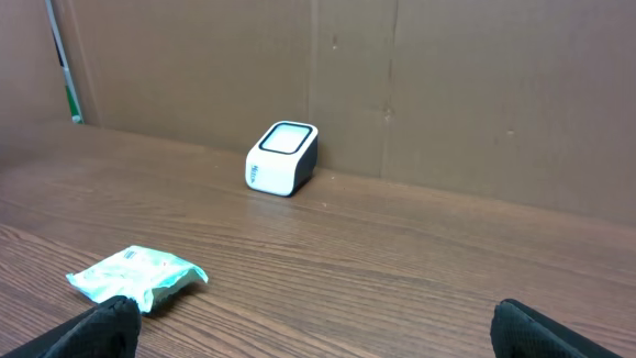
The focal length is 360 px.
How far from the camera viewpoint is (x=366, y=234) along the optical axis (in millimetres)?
474

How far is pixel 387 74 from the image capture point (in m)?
0.580

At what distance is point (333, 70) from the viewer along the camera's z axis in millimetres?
617

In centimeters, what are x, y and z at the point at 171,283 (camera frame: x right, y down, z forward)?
(-13.6, 9.8, 33.0)

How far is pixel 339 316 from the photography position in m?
0.339

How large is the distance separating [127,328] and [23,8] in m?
1.141

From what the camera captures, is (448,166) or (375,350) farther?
(448,166)

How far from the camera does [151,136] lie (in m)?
0.848

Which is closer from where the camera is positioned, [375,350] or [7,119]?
[375,350]

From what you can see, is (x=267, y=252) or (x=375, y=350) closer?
(x=375, y=350)

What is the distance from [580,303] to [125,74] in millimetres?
951

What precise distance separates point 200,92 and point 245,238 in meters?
0.431

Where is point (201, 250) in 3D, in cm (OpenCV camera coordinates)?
(-14.1, 8.7, 43.2)

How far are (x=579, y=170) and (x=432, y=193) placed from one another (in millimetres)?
212

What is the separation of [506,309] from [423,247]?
0.377 meters

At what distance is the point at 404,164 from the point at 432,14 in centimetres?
23.8

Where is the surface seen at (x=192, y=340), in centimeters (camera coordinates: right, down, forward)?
(-11.0, 14.2, 31.0)

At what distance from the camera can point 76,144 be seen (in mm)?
783

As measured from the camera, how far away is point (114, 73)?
86.0 cm

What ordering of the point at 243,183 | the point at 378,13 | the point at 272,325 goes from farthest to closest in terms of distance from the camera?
the point at 243,183
the point at 378,13
the point at 272,325

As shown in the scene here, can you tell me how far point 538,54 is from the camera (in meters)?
0.484

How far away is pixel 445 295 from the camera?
0.368 m

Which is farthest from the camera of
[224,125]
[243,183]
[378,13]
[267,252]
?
[224,125]
